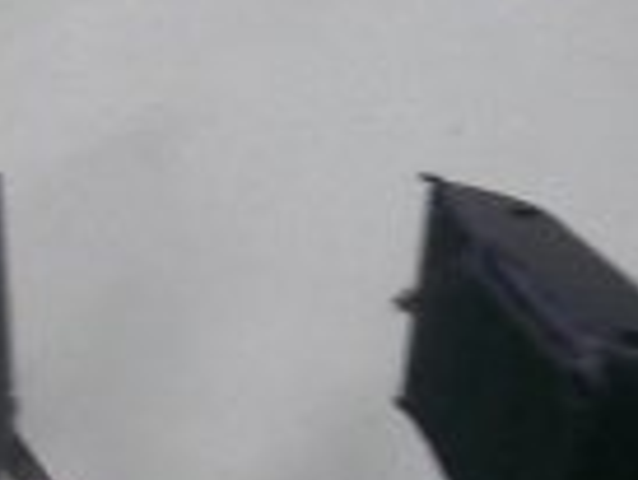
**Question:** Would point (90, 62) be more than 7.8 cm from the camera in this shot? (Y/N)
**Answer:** Y

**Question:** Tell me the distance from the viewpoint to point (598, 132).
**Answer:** Approx. 19 cm

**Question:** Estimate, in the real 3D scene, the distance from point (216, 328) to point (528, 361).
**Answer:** Approx. 7 cm

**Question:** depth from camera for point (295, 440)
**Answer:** Approx. 15 cm

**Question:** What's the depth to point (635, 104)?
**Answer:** Approx. 19 cm

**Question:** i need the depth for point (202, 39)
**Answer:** Approx. 16 cm

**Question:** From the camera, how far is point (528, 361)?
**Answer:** Approx. 9 cm

